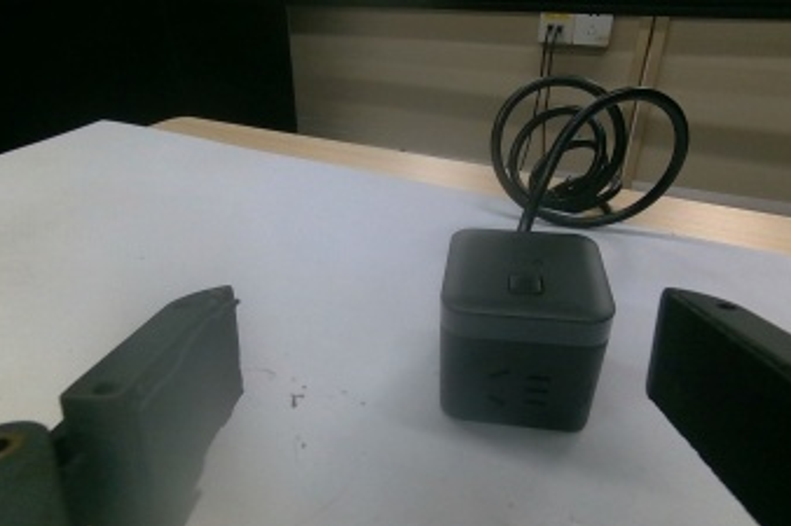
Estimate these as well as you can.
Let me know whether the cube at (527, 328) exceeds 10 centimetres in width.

Nope

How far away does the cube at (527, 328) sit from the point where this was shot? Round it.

I'd say 17 centimetres.

